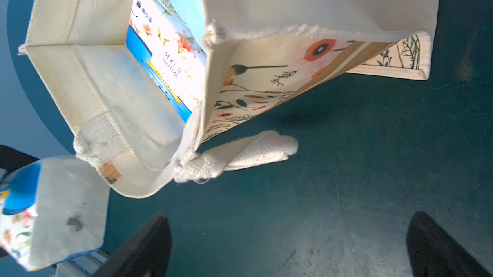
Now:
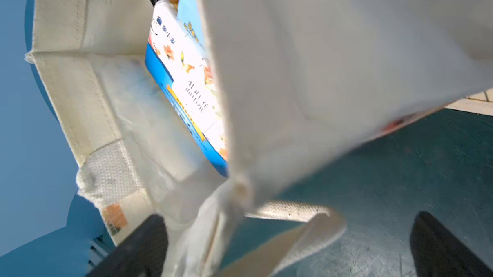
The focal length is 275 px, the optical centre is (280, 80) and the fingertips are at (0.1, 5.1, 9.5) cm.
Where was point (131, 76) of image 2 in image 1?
[111, 60]
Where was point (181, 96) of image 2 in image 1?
[159, 66]
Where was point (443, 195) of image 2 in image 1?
[370, 143]
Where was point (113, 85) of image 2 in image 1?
[96, 69]
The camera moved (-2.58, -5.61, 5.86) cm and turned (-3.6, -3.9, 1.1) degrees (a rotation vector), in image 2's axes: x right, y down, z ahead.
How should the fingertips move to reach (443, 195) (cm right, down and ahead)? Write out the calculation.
In image 1: (370, 143)
Lens distortion: small
With the camera's turn undone = (370, 143) rotated by (3.6, 3.9, -1.1) degrees = (391, 124)
Shift in y = 124 − 195 = -71 px
Pixels from centre = 124 − 80 = 44 px
Depth = (focal length × move down − pixels from centre × move ahead) ÷ shift = (275 × (-5.61) − 44 × 5.86) ÷ (-71) = (-1542.75 − 257.84) ÷ (-71) = -1800.59 ÷ (-71) = 25.4 cm
Right of the camera ≈ 15.1 cm
Down from the camera ≈ 9.9 cm
Offset = (right, down, depth) − fingertips = (15.1, 9.9, 25.4) − (0.1, 5.1, 9.5) = (15.0, 4.8, 15.9) cm
Between the fingers? no
